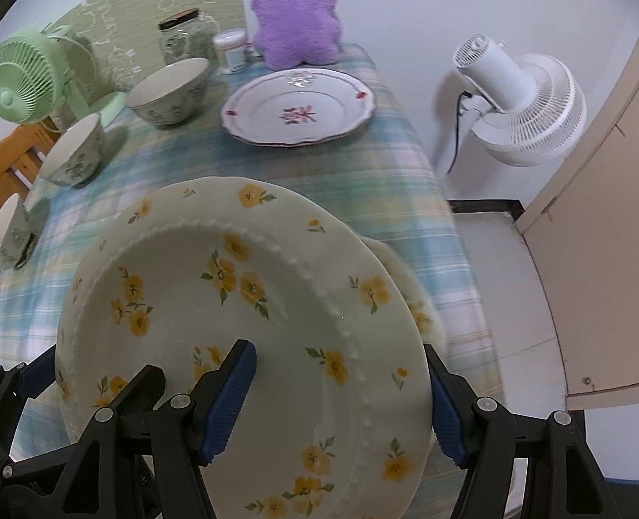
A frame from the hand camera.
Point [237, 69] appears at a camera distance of 38.4 centimeters.
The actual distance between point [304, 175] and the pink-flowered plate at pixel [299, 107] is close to 12.0 centimeters.
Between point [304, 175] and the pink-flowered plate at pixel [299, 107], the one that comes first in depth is point [304, 175].
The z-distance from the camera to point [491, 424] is 5.7 centimeters.
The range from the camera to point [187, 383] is 12.2 centimeters.
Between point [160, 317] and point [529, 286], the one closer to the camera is point [160, 317].
